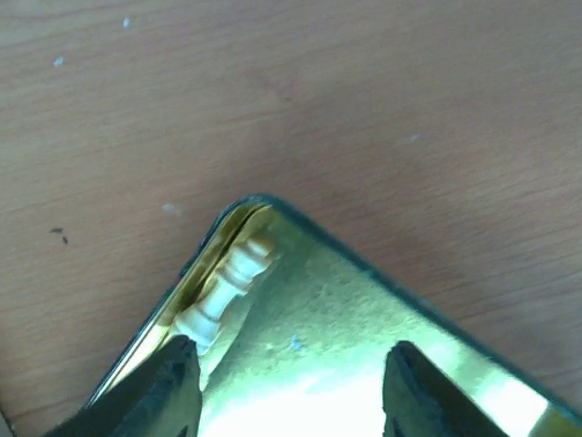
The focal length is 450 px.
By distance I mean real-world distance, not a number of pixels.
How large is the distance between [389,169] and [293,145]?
0.134 feet

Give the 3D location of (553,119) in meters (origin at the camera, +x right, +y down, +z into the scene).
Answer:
(0.106, -0.040, 0.180)

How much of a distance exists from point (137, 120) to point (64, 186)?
0.044 meters

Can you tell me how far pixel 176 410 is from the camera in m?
0.079

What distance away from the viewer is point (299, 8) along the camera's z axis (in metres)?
0.190

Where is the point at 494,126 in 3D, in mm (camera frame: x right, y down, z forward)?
(83, -37, 182)

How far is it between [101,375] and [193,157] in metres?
0.102

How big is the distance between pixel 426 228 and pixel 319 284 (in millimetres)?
49

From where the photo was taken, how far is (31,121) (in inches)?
7.88

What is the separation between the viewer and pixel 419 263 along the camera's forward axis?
18.4 cm

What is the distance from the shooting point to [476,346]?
0.590ft

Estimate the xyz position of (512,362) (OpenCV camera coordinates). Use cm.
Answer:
(8.8, 5.7, 18.1)

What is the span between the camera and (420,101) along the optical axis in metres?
0.185

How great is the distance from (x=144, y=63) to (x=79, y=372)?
0.138 m

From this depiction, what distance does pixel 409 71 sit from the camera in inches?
7.29

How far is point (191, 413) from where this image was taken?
0.090 metres

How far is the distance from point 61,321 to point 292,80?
5.70 inches

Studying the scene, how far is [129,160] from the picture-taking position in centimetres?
19.6
